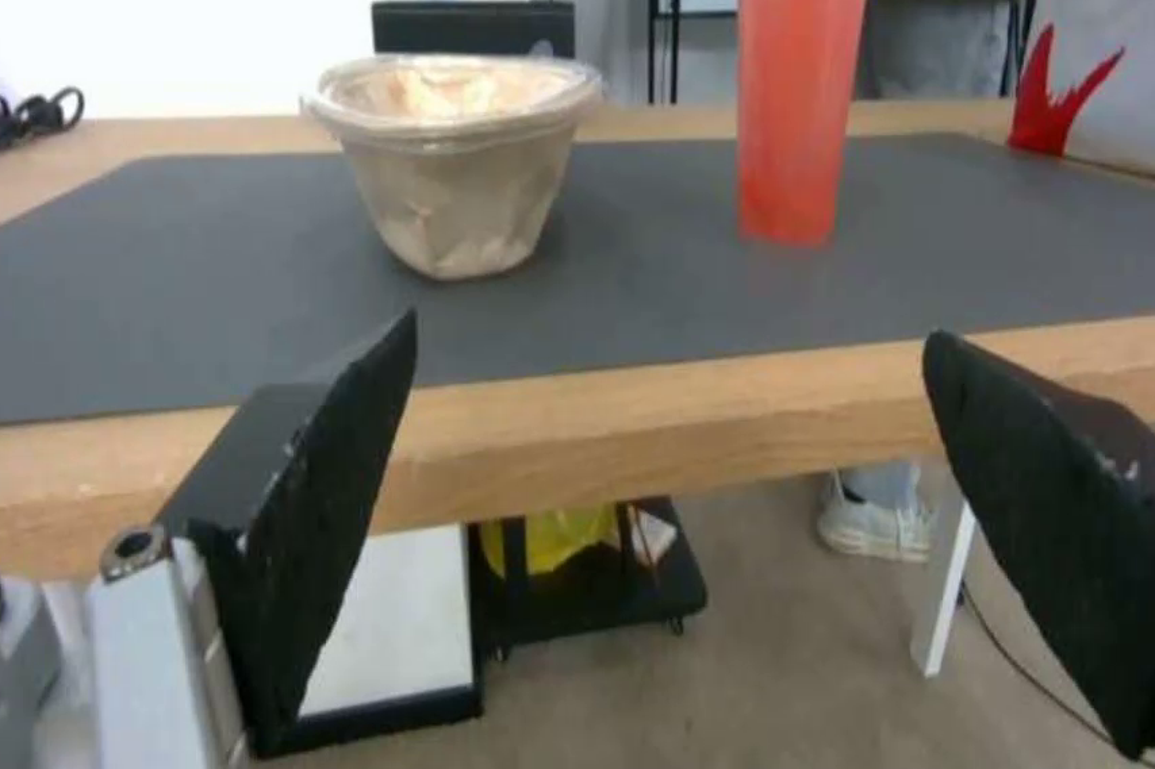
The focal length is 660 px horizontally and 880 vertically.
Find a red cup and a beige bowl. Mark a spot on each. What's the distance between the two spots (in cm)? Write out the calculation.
Red cup: pixel (797, 53), depth ~ 33.0 cm
Beige bowl: pixel (452, 175), depth ~ 27.2 cm
Difference in the image plane ~ 17.0 cm
Depth difference = 33.0 - 27.2 = 5.8 cm
Distance = sqrt(difference in the image plane**2 + depth difference**2) = sqrt(17.0**2 + 5.8**2) = 18.0 cm
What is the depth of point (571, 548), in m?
1.23
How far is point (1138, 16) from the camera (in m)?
0.48
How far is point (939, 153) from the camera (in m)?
0.58
